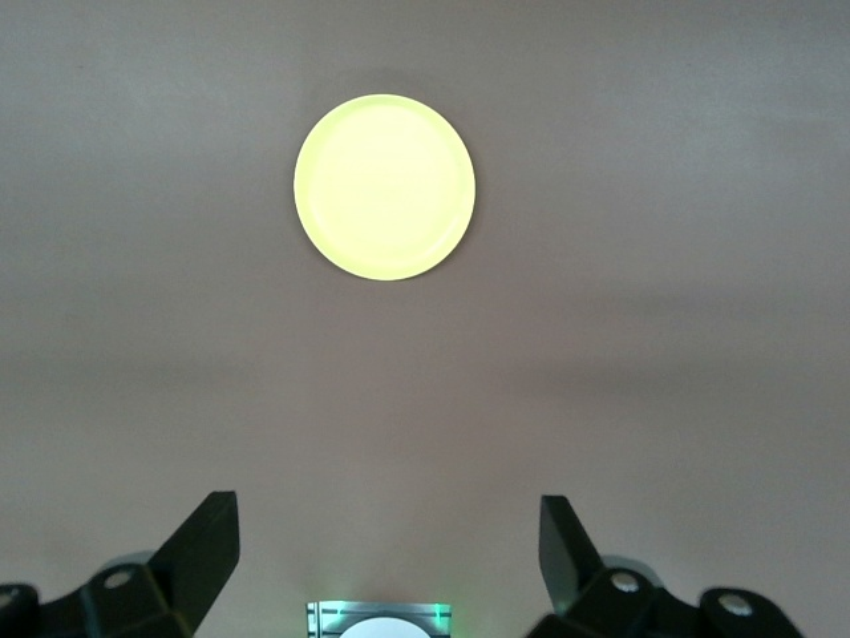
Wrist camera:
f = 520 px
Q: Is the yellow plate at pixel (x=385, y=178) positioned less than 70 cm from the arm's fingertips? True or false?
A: True.
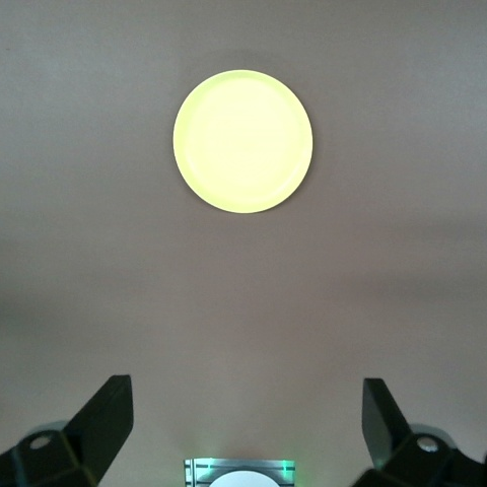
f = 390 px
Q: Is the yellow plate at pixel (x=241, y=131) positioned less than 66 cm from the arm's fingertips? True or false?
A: True.
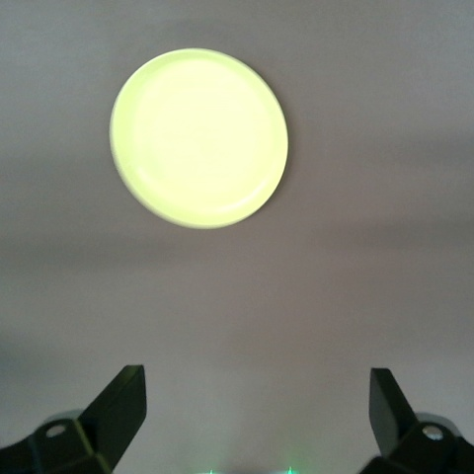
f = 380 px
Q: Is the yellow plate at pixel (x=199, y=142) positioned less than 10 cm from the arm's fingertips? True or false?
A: False.
